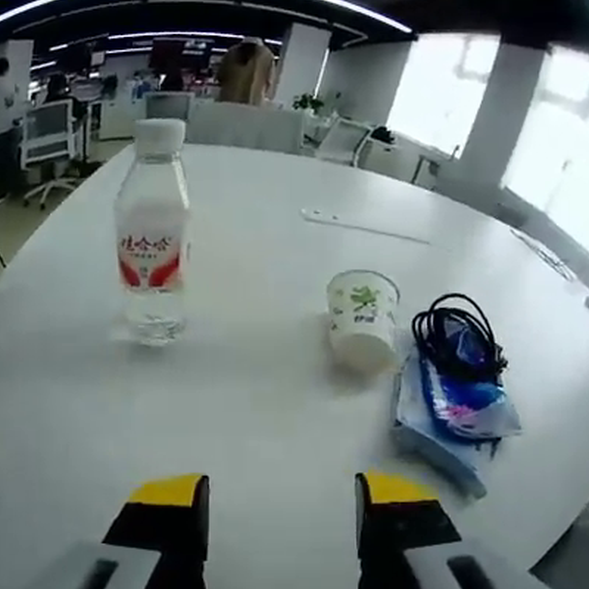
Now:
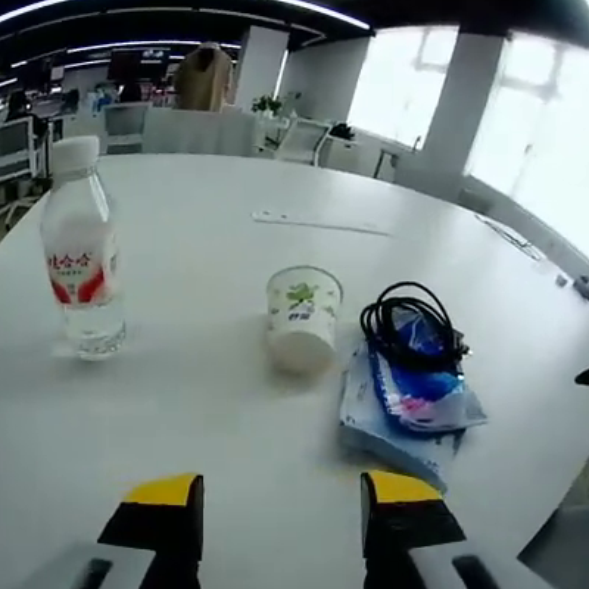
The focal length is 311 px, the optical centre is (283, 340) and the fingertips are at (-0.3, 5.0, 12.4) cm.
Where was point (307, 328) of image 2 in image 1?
[371, 331]
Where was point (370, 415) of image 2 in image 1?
[421, 418]
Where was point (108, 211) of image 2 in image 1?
[188, 198]
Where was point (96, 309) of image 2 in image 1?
[158, 296]
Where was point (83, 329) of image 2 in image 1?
[147, 313]
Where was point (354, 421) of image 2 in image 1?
[408, 422]
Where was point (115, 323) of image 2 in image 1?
[178, 310]
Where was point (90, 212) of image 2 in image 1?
[169, 198]
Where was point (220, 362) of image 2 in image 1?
[281, 357]
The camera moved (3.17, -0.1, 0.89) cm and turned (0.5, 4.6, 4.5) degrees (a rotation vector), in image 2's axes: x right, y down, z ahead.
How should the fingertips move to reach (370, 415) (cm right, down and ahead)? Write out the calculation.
Match in image 1: (421, 418)
Lens distortion: too large to triangulate
Depth ≈ 23.6 cm
Right of the camera ≈ 6.9 cm
Down from the camera ≈ 6.0 cm
Offset = (right, down, depth) - fingertips = (6.9, 6.0, 23.6) - (-0.3, 5.0, 12.4) = (7.2, 1.0, 11.2) cm
Between the fingers? no
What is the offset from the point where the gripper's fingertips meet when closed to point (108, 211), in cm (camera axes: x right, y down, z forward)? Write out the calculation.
Match in image 1: (188, 198)
Lens distortion: too large to triangulate
Depth ≈ 17.2 cm
Right of the camera ≈ -11.8 cm
Down from the camera ≈ -8.7 cm
Offset = (right, down, depth) - fingertips = (-11.8, -8.7, 17.2) - (-0.3, 5.0, 12.4) = (-11.5, -13.7, 4.8) cm
Between the fingers? no
